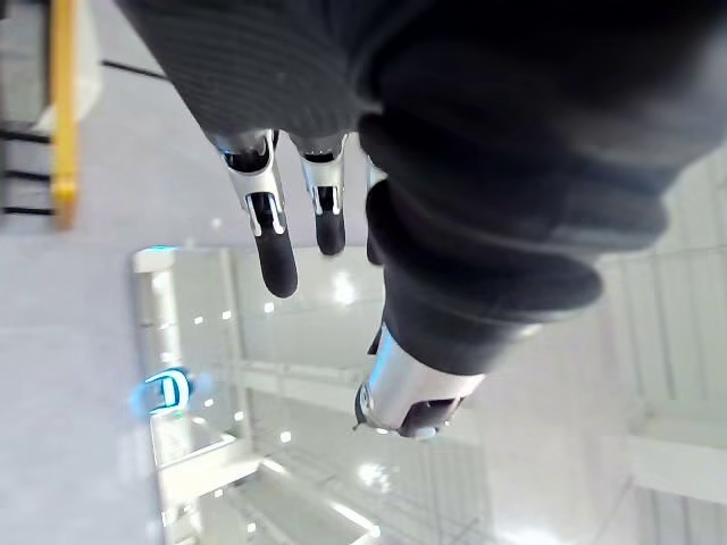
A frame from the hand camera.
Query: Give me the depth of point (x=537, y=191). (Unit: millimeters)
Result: 62 mm.
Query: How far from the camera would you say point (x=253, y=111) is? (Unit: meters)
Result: 0.093 m.
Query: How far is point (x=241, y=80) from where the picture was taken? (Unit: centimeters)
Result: 7.8 cm.
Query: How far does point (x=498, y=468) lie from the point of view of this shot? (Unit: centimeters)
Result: 83.8 cm.
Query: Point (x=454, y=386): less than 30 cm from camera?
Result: Yes.
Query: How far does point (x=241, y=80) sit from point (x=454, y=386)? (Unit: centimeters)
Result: 12.7 cm.
